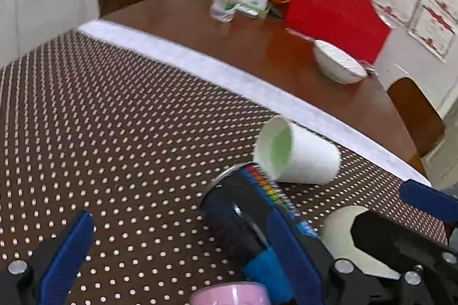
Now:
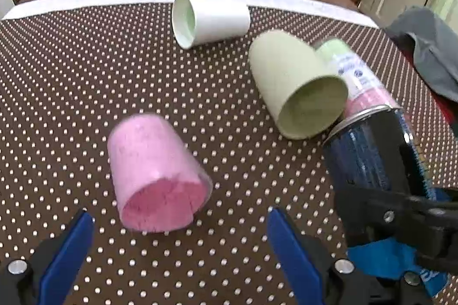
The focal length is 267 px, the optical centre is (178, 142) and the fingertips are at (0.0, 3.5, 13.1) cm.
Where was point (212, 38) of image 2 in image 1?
[294, 180]
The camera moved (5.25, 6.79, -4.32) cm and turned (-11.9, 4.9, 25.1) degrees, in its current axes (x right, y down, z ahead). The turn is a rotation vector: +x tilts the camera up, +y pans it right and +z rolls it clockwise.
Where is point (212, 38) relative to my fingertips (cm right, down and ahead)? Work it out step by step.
Match in image 1: (294, 180)
Lens distortion: too large to triangulate
Depth ≈ 31.4 cm
Right of the camera ≈ 4.2 cm
Down from the camera ≈ -13.0 cm
From the fingertips = (right, down, depth) - fingertips = (4.2, -13.0, 31.4) - (0.0, 3.5, 13.1) = (4.2, -16.5, 18.3) cm
If I closed now, would that point be between the fingertips? no
